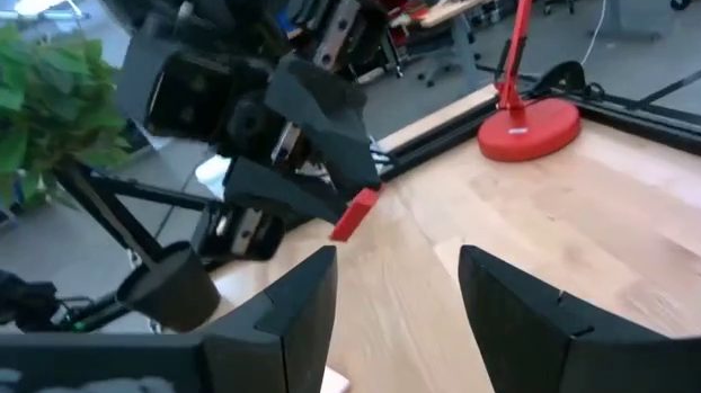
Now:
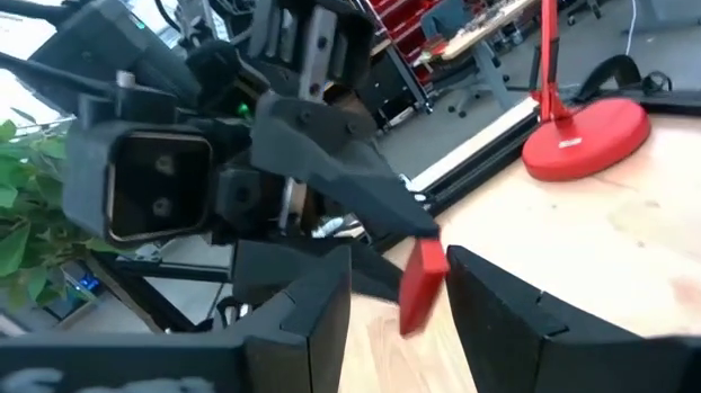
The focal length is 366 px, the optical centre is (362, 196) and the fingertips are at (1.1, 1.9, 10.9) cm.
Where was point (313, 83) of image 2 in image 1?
[326, 54]
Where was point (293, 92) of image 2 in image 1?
[309, 57]
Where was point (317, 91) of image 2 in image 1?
[327, 60]
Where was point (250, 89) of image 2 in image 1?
[269, 35]
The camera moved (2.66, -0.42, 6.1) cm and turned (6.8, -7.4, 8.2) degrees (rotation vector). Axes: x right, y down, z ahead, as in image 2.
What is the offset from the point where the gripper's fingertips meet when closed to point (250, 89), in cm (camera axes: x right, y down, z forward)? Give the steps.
Match in image 1: (269, 35)
Lens distortion: small
Corrected for the turn = (269, 35) rotated by (-6.8, 7.4, -8.2) degrees = (303, 98)
Shift in x = 303 − 250 = 53 px
Pixels from centre = 303 − 362 = -59 px
Depth = (focal length × move right − pixels from centre × move ahead) / shift = (366 × 2.66 − (-59) × 6.1) / 53 = (973.56 − (-359.9)) / 53 = 1333.46 / 53 = 25.2 cm
Right of the camera = (x − centre x) × depth / focal length = (250 − 362) × 25.2 / 366 = -7.7 cm
Down from the camera = (y − centre y) × depth / focal length = (89 − 196) × 25.2 / 366 = -7.4 cm
From the fingertips = (right, down, depth) − fingertips = (-7.7, -7.4, 25.2) − (1.1, 1.9, 10.9) = (-8.8, -9.3, 14.3) cm
Between the fingers? no
